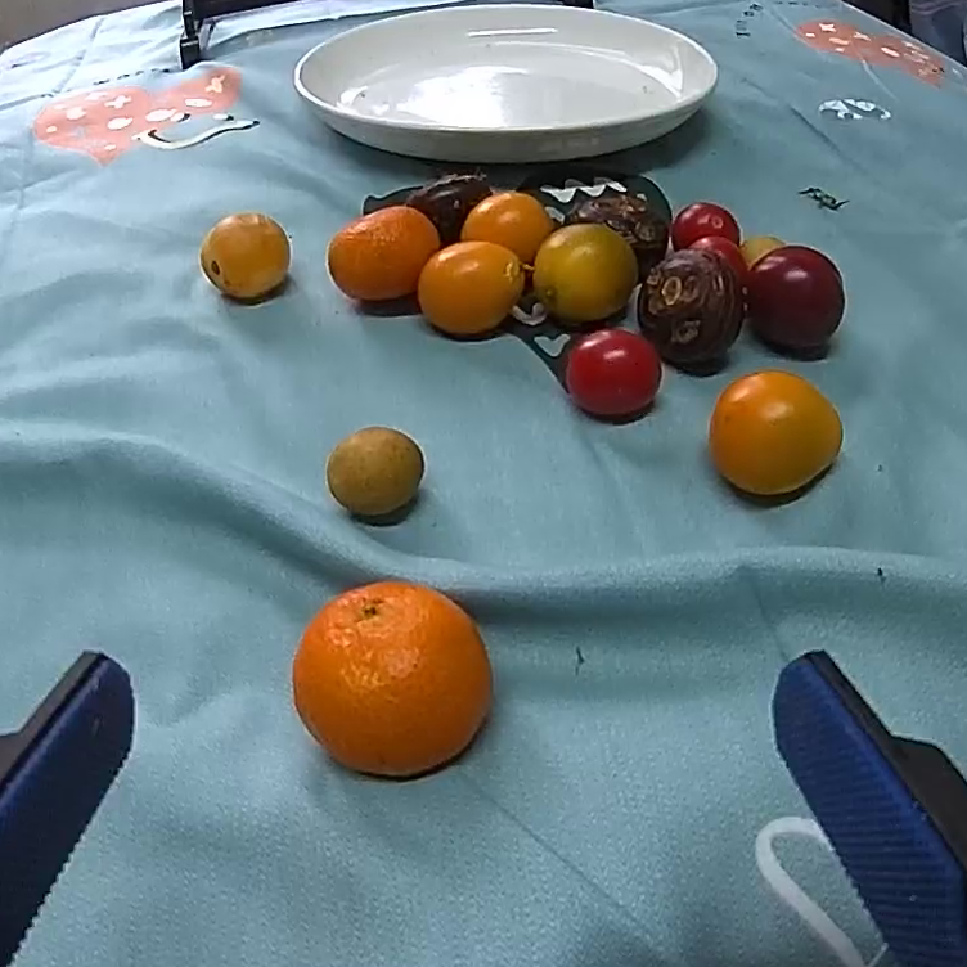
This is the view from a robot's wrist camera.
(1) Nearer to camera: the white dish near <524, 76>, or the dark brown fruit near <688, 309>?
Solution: Comparing the white dish near <524, 76> and the dark brown fruit near <688, 309>, the smaller distance from the camera belongs to the dark brown fruit.
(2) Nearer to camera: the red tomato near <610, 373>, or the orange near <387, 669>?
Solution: Comparing the red tomato near <610, 373> and the orange near <387, 669>, the smaller distance from the camera belongs to the orange.
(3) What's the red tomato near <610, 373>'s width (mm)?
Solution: The real width of the red tomato near <610, 373> is roughly 31 mm.
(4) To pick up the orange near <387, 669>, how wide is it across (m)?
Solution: The orange near <387, 669> is approximately 0.044 m in width.
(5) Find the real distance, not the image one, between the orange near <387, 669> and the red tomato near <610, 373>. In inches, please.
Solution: From the orange near <387, 669> to the red tomato near <610, 373> it is 5.1 in.
